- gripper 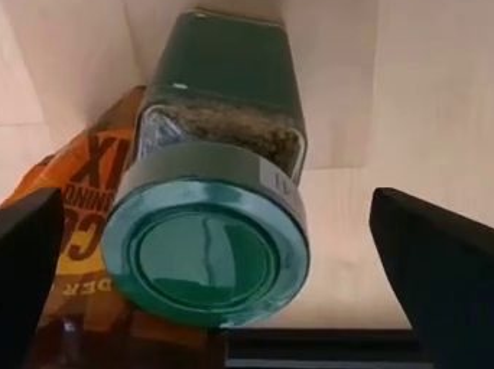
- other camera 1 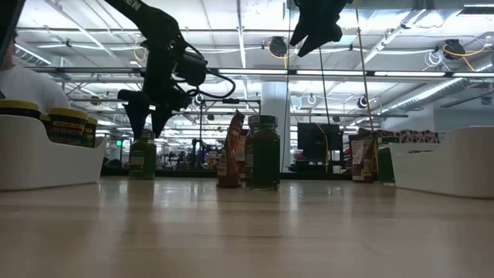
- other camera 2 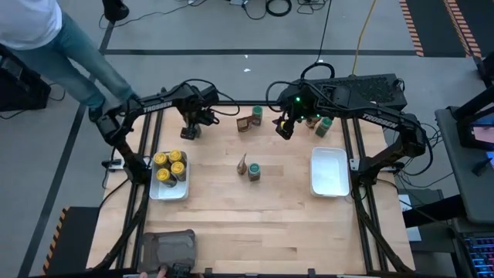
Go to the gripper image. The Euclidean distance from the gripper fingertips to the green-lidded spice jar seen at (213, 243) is 1.5 centimetres.
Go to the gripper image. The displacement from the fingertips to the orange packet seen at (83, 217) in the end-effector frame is 4.0 centimetres left, 1.9 centimetres down and 2.9 centimetres forward.
